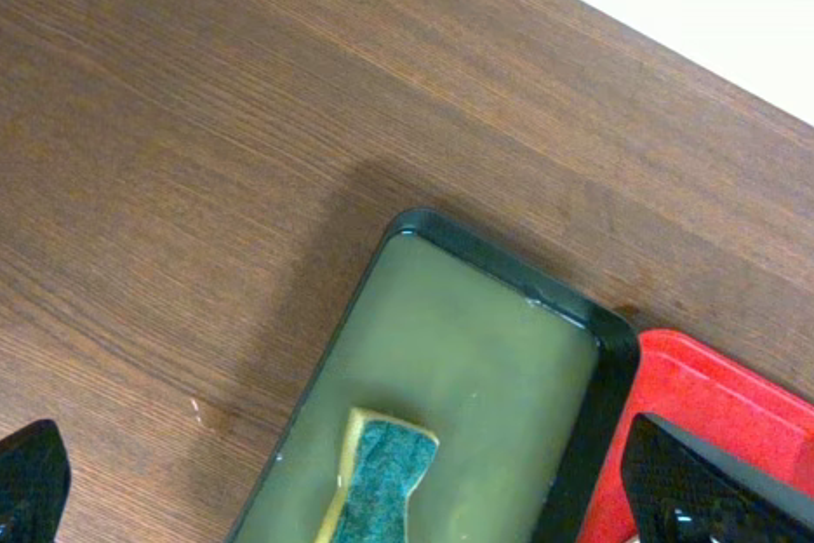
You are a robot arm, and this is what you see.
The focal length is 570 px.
Prompt: How much higher or lower than the tool line is the sponge at (388, 453), as seen by the wrist camera? Give it in centimetres. Use a full sentence.
Response: In the gripper's frame, the sponge at (388, 453) sits relative to its pointing line, up or down, at 18.9 cm down.

Prompt: gripper pushed 30 cm where it points... still short of the red tray at (693, 387)?
Response: no

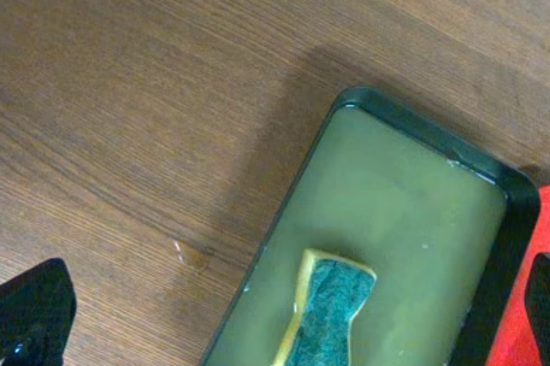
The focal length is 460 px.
Prompt: gripper pushed 10 cm where it points... still short of the sponge at (338, 280)?
Response: yes

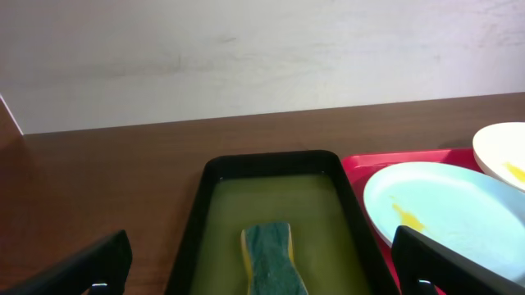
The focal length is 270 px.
Prompt: gripper pushed 12 cm where it points... still short of the red tray at (362, 165)?
Response: yes

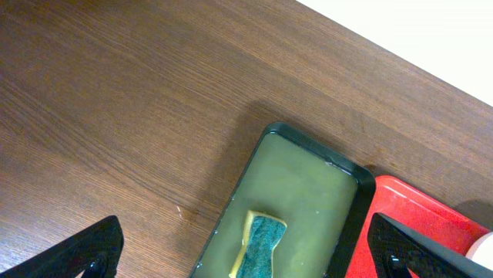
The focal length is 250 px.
Prompt: gripper pushed 20 cm where it points... still short of the red tray at (399, 201)?
Response: yes

